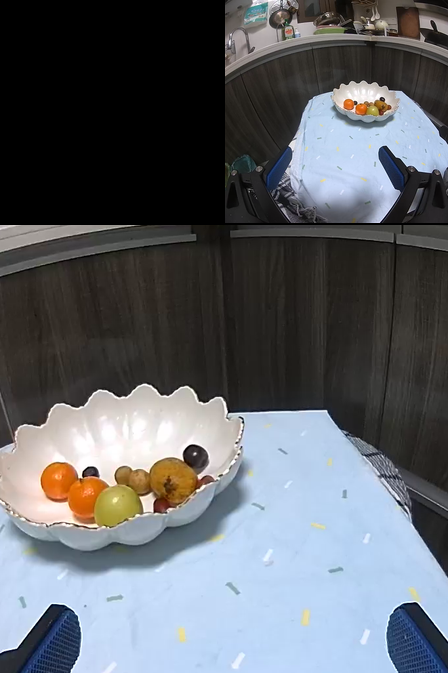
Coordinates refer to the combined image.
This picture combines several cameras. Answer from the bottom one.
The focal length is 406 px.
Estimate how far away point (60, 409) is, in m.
0.49
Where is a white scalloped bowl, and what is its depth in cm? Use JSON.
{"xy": [129, 428], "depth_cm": 52.3}
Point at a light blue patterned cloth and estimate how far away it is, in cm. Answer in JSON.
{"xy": [227, 631], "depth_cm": 29.9}
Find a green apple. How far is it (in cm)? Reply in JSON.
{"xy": [117, 505], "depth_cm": 36.4}
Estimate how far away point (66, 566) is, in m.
0.36
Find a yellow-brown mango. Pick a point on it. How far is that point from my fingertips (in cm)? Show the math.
Where the fingertips would meet: pixel (235, 604), depth: about 12.9 cm
Yellow-brown mango: pixel (173, 478), depth: about 39.5 cm
Forward = object depth - fingertip depth = 39.5 - 12.9 = 26.6 cm
Right of the fingertips: about -5.9 cm
Down from the fingertips: about -5.0 cm
Distance = sqrt(forward^2 + right^2 + down^2) = sqrt(26.6^2 + (-5.9)^2 + (-5.0)^2) = 27.7 cm
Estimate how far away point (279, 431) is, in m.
0.55
